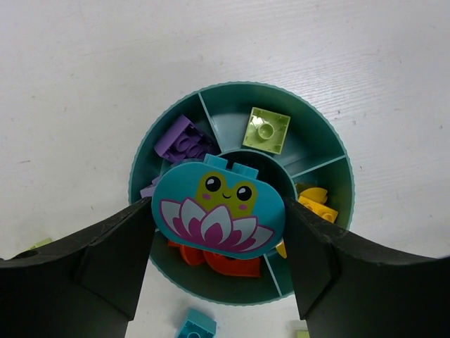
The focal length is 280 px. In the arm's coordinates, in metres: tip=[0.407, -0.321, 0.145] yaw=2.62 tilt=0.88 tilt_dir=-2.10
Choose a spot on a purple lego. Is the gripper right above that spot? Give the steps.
Purple lego: pixel (183, 142)
Where the gripper would land: (216, 202)
Error right in the picture: about -0.026 m
Error up in the picture: about 0.038 m
Picture right, in the arm's axes = (cos(yaw), sin(yaw)) = (cos(2.62), sin(2.62)) = (-0.867, 0.498)
Picture up, in the arm's axes = (-sin(yaw), cos(yaw)) = (-0.498, -0.867)
Move = error right * picture right + error up * picture up = -0.026 * (-0.867, 0.498) + 0.038 * (-0.498, -0.867) = (0.004, -0.046) m
Goal = tip + move = (0.407, -0.321) + (0.004, -0.046) = (0.411, -0.367) m
Length of the move = sqrt(0.004^2 + (-0.046)^2) = 0.046 m
Lined up (within 0.02 m)? 0.046 >= 0.02, so no
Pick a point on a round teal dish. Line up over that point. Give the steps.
Round teal dish: pixel (219, 120)
Where the gripper would land: (216, 202)
Error right in the picture: about 0.000 m
Error up in the picture: about 0.062 m
Picture right, in the arm's axes = (cos(yaw), sin(yaw)) = (cos(2.62), sin(2.62)) = (-0.867, 0.498)
Picture up, in the arm's axes = (-sin(yaw), cos(yaw)) = (-0.498, -0.867)
Move = error right * picture right + error up * picture up = 0.000 * (-0.867, 0.498) + 0.062 * (-0.498, -0.867) = (-0.031, -0.054) m
Goal = tip + move = (0.407, -0.321) + (-0.031, -0.054) = (0.376, -0.375) m
Length of the move = sqrt((-0.031)^2 + (-0.054)^2) = 0.062 m
Lined up already (within 0.02 m)? 0.062 >= 0.02, so no
